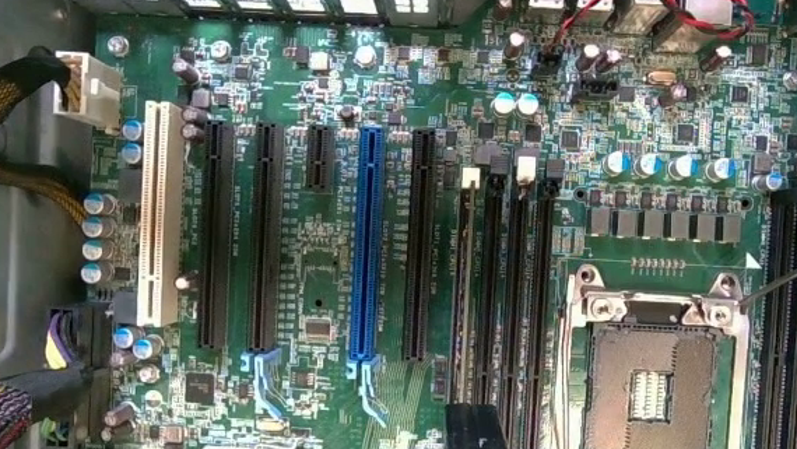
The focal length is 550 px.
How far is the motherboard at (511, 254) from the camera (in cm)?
22.2
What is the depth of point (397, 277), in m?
0.22
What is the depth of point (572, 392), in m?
0.22
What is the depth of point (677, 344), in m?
0.22
